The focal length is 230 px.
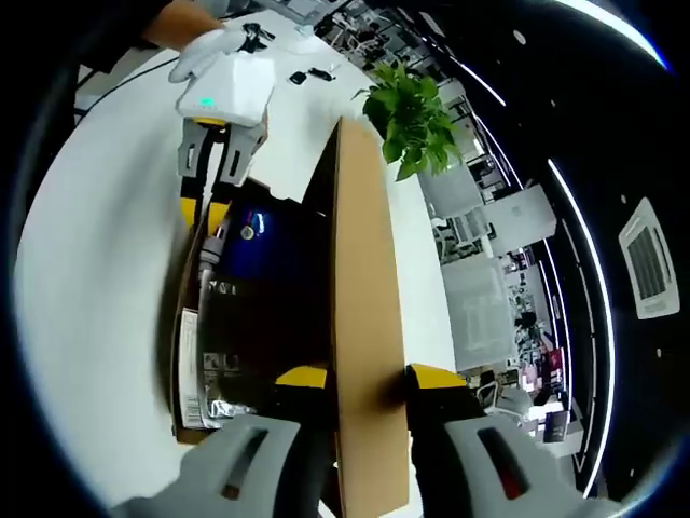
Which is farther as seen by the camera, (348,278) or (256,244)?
(256,244)

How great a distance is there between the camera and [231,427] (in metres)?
0.050

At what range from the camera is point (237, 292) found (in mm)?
220

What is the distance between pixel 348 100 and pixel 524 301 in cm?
534.5

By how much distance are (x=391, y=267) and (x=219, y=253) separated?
21.9cm

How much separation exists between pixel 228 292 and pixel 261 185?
13.6 centimetres

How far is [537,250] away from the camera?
13.933 feet

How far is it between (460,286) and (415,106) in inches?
29.76

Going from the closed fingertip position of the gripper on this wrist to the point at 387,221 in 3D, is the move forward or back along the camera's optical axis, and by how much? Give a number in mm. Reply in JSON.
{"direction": "forward", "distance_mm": 25}

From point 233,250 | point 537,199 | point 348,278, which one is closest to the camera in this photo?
point 348,278

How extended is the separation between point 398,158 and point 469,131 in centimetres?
648.4

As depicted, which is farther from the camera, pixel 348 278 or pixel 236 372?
pixel 236 372

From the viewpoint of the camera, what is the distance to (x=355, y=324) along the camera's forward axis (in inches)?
4.25

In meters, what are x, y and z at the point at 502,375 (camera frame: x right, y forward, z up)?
(1.727, 2.138, -1.365)

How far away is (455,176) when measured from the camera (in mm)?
1596

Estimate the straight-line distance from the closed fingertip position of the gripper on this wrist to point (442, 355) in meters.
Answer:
0.678

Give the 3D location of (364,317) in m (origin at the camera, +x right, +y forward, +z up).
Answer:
(0.002, 0.112, -0.027)

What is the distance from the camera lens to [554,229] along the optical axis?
11.923 ft

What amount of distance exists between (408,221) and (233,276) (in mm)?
667

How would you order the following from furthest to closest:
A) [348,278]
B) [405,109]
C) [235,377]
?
1. [405,109]
2. [235,377]
3. [348,278]

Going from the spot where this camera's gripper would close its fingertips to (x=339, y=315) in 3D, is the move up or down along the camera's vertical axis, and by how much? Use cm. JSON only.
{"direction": "up", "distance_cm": 3.0}

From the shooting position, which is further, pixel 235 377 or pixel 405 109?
pixel 405 109

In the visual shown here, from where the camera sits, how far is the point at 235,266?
23.6 centimetres

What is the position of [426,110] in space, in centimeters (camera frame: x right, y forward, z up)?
(16.0, 45.2, 37.4)

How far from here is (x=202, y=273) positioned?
0.636ft

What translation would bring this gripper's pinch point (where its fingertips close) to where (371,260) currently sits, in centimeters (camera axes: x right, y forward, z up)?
(-0.5, 0.4, 5.7)

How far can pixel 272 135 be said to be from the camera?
1.345ft
